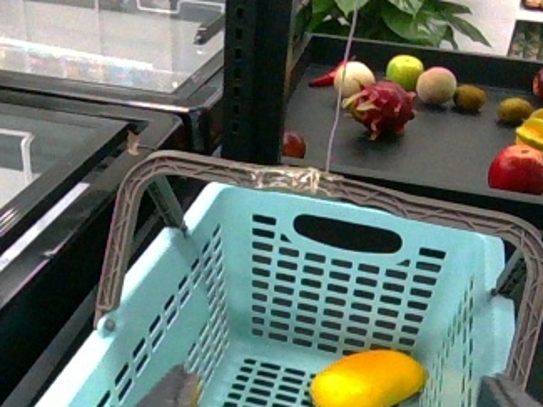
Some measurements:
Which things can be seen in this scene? Basket, assorted fruits, dark shelf, glass-topped units, green leaves
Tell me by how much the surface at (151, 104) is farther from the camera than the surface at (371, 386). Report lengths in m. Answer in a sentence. The surface at (151, 104) is 0.315m farther back.
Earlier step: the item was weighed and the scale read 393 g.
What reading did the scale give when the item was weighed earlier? 393 g
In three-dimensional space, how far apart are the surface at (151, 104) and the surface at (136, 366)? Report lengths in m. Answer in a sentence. They're about 0.525m apart.
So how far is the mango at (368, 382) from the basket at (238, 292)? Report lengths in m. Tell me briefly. Around 0.171m.
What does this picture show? A light teal plastic shopping basket with a yellow-orange fruit inside sits in front of a dark shelf holding assorted fruits, beside black-framed glass-topped units.
